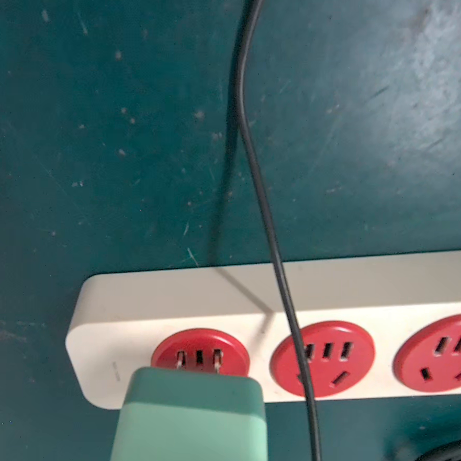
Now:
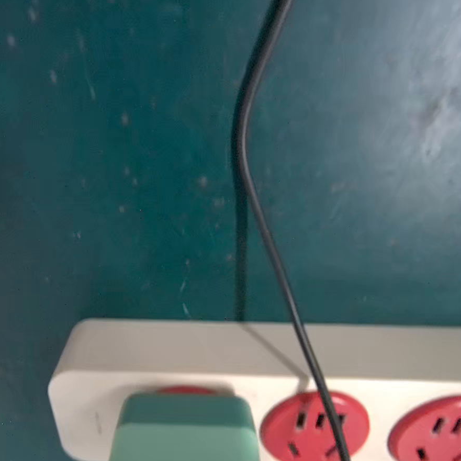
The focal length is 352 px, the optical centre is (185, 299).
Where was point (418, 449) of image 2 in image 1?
[422, 369]
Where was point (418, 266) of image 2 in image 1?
[418, 187]
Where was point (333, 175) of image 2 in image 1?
[327, 96]
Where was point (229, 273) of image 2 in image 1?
[231, 211]
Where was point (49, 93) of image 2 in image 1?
[41, 33]
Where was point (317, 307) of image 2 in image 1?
[321, 241]
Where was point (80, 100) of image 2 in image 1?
[72, 38]
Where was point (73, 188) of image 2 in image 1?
[72, 133]
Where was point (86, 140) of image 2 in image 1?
[81, 81]
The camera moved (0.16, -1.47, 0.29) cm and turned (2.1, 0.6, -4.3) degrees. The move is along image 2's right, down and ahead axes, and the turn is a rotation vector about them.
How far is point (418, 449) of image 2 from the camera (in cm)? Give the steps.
Same point in image 1: (422, 369)
Lens distortion: small, but non-square pixels can throw off triangulation
Depth ≈ 12.7 cm
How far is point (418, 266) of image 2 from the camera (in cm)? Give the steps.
Same point in image 1: (418, 187)
Lens distortion: small, but non-square pixels can throw off triangulation
Depth ≈ 11.8 cm
